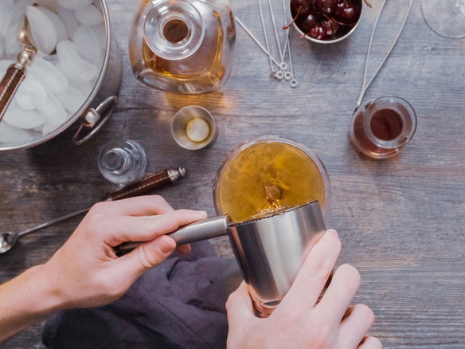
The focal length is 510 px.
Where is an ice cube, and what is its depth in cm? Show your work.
Location: (41, 29)
Endpoints: (33, 6), (50, 52)
Span in the image = √((50 − 33)² + (52 − 6)²) = 49 px
Real span ≈ 5.0 cm
Distance from the camera = focal length × real span ÷ span in the image = 510 × 5.0 ÷ 49 = 52.0 cm
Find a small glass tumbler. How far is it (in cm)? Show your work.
Location: (383, 127)
Endpoints: (354, 145), (412, 108)
Span in the image = √((412 − 354)² + (145 − 108)²) = 69 px
Real span ≈ 7.6 cm
Distance from the camera = focal length × real span ÷ span in the image = 510 × 7.6 ÷ 69 = 56.2 cm
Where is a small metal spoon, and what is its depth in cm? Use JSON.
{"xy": [119, 194], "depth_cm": 59.1}
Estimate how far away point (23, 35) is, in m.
0.545
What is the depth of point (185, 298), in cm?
56.9
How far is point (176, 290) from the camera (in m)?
0.573
